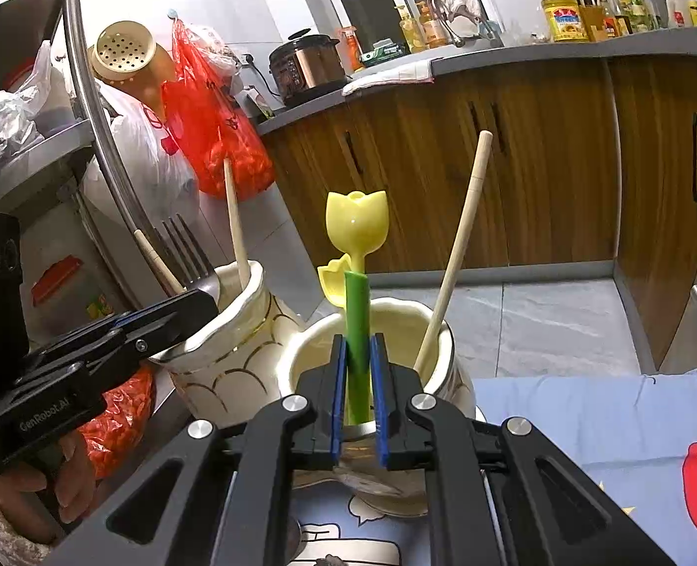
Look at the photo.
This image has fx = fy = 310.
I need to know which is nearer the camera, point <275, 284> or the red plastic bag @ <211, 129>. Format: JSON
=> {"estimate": "red plastic bag @ <211, 129>"}
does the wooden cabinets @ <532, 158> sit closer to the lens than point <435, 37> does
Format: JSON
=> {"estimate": true}
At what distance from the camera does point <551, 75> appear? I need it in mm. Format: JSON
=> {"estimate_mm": 529}
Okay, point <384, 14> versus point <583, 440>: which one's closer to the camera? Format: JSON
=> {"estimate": "point <583, 440>"}
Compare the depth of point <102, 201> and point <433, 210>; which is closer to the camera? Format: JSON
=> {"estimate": "point <102, 201>"}
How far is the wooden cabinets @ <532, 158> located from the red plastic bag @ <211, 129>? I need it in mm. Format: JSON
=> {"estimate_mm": 925}
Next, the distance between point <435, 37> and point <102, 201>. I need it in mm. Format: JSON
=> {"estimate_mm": 1402}
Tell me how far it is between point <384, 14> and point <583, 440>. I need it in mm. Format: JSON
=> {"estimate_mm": 1712}
